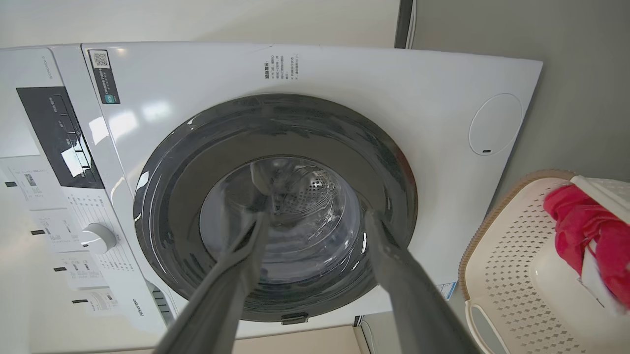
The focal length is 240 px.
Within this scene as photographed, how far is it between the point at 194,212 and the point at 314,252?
0.259 meters

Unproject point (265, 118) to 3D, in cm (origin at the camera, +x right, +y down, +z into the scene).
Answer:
(-6.3, -7.5, 31.1)

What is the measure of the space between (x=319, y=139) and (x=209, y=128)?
0.145 metres

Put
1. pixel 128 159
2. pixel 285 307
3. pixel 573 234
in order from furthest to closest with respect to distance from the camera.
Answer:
1. pixel 285 307
2. pixel 128 159
3. pixel 573 234

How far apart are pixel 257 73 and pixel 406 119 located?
233mm

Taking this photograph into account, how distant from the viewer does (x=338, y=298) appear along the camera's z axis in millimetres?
524

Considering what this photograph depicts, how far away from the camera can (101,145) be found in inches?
13.63

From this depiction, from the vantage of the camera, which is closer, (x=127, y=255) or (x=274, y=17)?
(x=127, y=255)

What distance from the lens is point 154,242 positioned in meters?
0.387

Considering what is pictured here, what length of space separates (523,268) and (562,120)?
269 mm

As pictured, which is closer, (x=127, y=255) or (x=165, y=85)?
(x=165, y=85)

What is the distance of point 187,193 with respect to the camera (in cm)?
36.3

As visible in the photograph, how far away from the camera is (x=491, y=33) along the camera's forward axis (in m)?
0.482

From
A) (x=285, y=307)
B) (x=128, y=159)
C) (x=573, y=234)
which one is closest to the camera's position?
(x=573, y=234)

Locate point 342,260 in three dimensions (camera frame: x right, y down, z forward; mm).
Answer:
(61, 177, 507)

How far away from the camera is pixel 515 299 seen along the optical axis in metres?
0.404

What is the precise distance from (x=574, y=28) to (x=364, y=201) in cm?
44.3

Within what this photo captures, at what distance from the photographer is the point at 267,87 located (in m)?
0.331

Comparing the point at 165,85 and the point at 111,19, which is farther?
the point at 111,19

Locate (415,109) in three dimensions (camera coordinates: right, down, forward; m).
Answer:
(0.157, -0.104, 0.369)

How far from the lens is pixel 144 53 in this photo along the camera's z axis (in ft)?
0.975

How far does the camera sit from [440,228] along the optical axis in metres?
0.499

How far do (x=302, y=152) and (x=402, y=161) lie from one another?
0.153 metres
